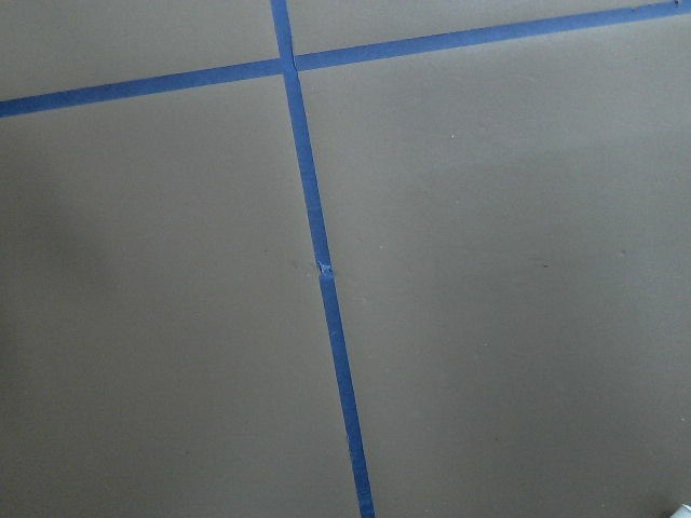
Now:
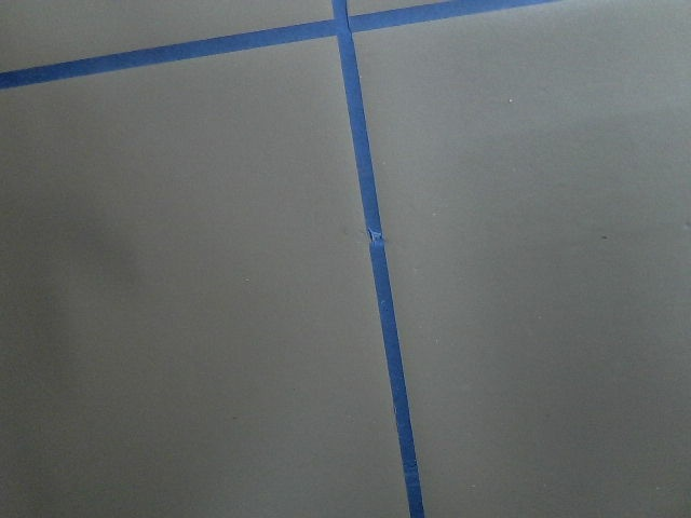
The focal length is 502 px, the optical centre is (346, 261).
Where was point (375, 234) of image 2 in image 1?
[324, 267]
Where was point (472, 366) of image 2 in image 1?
[422, 393]
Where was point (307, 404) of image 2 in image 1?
[260, 435]
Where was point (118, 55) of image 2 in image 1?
[63, 93]
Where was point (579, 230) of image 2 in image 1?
[520, 259]
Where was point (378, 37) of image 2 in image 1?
[323, 75]
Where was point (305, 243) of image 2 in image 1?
[255, 276]
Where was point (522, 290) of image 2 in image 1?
[468, 318]
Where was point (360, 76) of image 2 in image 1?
[306, 113]
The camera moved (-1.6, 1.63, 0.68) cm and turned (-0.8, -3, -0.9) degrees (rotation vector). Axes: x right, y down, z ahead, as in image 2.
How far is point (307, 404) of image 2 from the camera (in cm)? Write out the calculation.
Same point in image 1: (260, 435)
Lens distortion: small
Without the rotation = (260, 435) rotated by (0.8, 3, 0.9) degrees = (285, 425)
Disparity in x = 285 - 307 = -22 px
Pixels from centre = 285 - 346 = -61 px
Depth = (focal length · move right - pixels from centre · move ahead) / disparity = (502 · (-1.6) - (-61) · 0.68) / (-22) = (-803.2 - (-41.48)) / (-22) = -761.72 / (-22) = 34.6 cm
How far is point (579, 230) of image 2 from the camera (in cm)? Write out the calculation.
Same point in image 1: (520, 259)
Lens distortion: small
Without the rotation = (520, 259) rotated by (0.8, 3, 0.9) degrees = (550, 255)
Disparity in x = 550 - 579 = -29 px
Pixels from centre = 550 - 346 = 204 px
Depth = (focal length · move right - pixels from centre · move ahead) / disparity = (502 · (-1.6) - 204 · 0.68) / (-29) = (-803.2 - 138.72) / (-29) = -941.92 / (-29) = 32.5 cm
